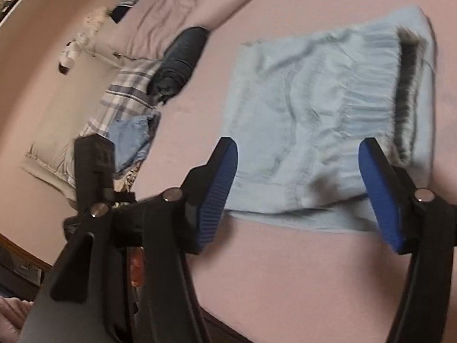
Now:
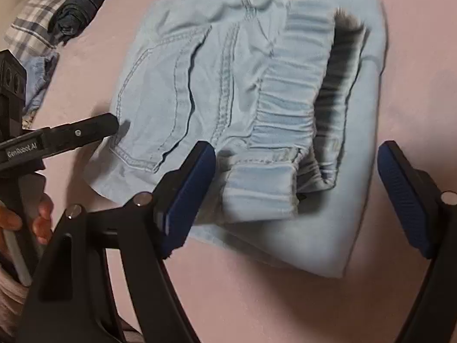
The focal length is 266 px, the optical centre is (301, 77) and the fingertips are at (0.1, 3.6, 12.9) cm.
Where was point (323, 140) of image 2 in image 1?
[399, 130]
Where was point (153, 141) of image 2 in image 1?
[265, 155]
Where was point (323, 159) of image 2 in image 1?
[401, 144]
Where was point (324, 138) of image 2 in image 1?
[400, 128]
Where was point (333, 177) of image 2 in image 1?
[408, 157]
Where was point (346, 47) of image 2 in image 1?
[409, 56]
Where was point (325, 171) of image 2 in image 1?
[402, 153]
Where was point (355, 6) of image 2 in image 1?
[408, 23]
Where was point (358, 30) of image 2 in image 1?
[417, 42]
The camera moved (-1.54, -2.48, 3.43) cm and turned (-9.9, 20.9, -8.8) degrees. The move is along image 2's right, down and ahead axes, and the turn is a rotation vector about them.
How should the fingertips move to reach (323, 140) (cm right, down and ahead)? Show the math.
In image 1: (399, 130)
Lens distortion: small
Corrected for the turn = (399, 130) rotated by (9.9, -20.9, 8.8) degrees = (292, 87)
Shift in y = 87 - 140 = -53 px
Pixels from centre = 87 - 77 = 10 px
Depth = (focal length × move down - pixels from centre × move ahead) / shift = (266 × (-2.48) - 10 × 3.43) / (-53) = (-659.68 - 34.3) / (-53) = -693.98 / (-53) = 13.1 cm
Right of the camera = (x - centre x) × depth / focal length = (323 - 301) × 13.1 / 266 = 1.1 cm
Down from the camera = (y - centre y) × depth / focal length = (140 - 77) × 13.1 / 266 = 3.1 cm
Offset = (right, down, depth) - fingertips = (1.1, 3.1, 13.1) - (0.1, 3.6, 12.9) = (1.0, -0.5, 0.2) cm
Between the fingers? yes
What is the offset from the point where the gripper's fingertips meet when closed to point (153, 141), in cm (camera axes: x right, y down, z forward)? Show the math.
In image 1: (265, 155)
Lens distortion: too large to triangulate
Depth ≈ 16.6 cm
Right of the camera ≈ -10.6 cm
Down from the camera ≈ 4.6 cm
Offset = (right, down, depth) - fingertips = (-10.6, 4.6, 16.6) - (0.1, 3.6, 12.9) = (-10.7, 1.0, 3.7) cm
Between the fingers? no
